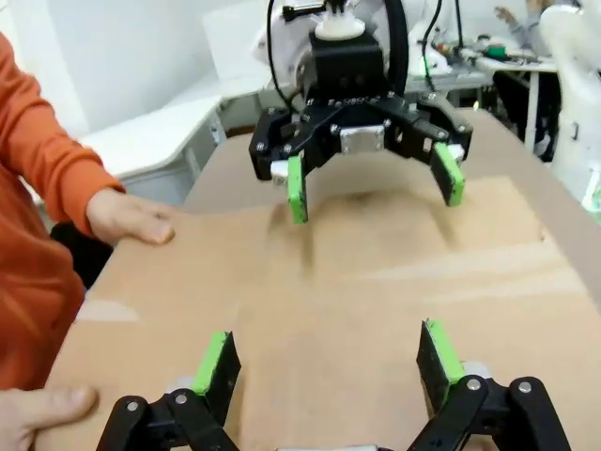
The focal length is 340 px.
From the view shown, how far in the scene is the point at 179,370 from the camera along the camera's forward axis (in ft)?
0.549

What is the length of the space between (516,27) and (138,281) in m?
2.075

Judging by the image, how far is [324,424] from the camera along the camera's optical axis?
0.131 meters

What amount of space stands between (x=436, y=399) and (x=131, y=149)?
0.971 m

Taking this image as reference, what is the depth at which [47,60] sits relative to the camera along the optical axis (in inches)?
44.55

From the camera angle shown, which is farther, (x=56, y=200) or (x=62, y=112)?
(x=62, y=112)

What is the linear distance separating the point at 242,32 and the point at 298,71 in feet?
5.584

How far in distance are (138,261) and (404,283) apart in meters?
0.203

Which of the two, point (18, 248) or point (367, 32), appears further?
point (18, 248)

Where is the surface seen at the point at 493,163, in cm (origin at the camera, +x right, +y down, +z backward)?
(29.7, -10.4, -46.1)

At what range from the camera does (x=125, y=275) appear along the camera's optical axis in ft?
0.802

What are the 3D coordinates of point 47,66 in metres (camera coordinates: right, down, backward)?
(-1.193, -0.775, -1.150)

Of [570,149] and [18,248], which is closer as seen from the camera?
[18,248]

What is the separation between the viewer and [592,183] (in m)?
0.469

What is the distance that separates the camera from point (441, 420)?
0.246ft

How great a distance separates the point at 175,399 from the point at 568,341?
0.183m

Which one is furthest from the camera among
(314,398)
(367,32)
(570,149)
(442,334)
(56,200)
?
(570,149)

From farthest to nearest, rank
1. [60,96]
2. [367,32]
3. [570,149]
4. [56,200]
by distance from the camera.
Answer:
1. [60,96]
2. [570,149]
3. [56,200]
4. [367,32]

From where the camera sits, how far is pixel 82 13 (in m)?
1.204

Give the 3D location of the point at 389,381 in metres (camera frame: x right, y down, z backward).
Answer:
(0.041, 0.069, -0.142)

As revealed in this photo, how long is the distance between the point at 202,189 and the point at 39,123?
0.961ft

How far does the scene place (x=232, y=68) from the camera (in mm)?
1792

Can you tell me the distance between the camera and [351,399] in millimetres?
139
